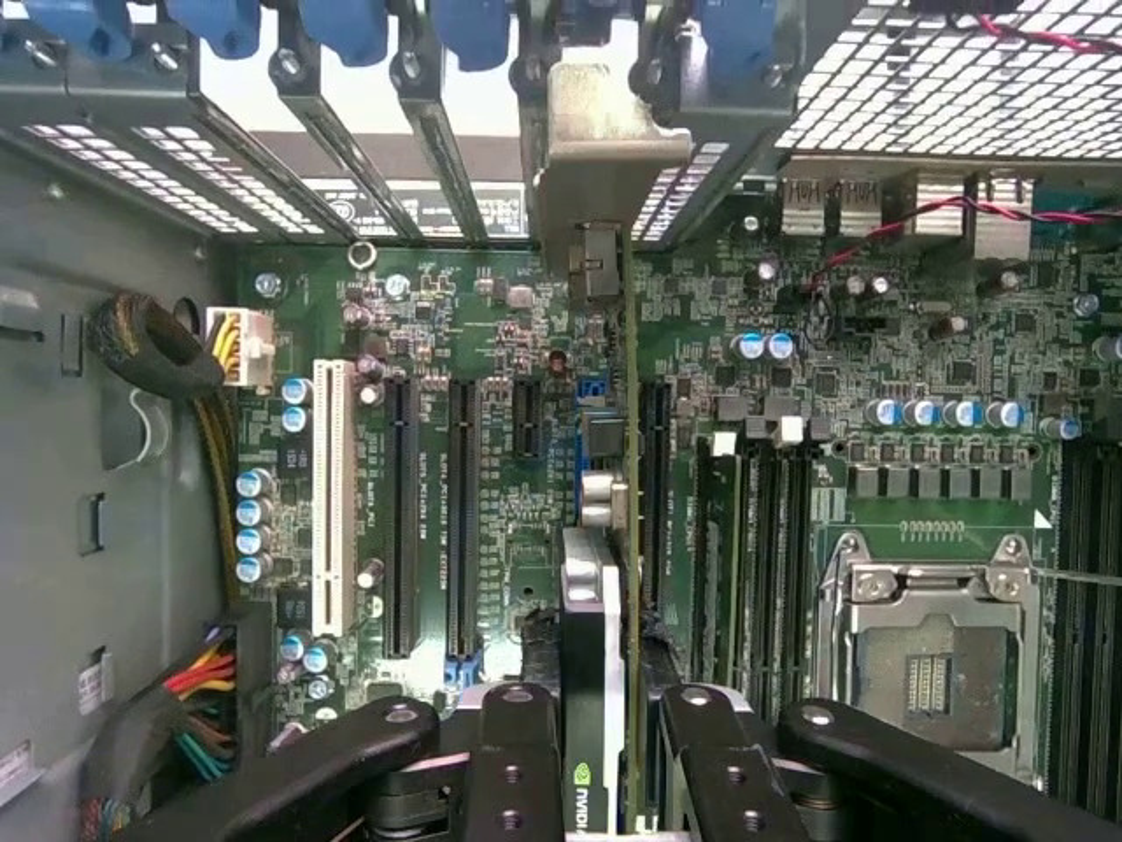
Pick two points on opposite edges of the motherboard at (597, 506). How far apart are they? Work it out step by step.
Real span ≈ 27.1 cm
Endpoints: (239, 506), (1061, 506)
Span in pixels = 1061 - 239 = 822 px
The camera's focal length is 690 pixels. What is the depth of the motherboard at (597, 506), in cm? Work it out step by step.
Depth = focal length × real span / span in pixels = 690 × 27.1 / 822 = 22.7 cm
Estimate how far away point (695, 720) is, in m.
0.100
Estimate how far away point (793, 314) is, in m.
0.227
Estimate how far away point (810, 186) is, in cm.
20.8
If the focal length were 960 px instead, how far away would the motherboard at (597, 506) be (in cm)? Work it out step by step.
Depth = focal length × real span / span in pixels = 960 × 27.1 / 822 = 31.6 cm
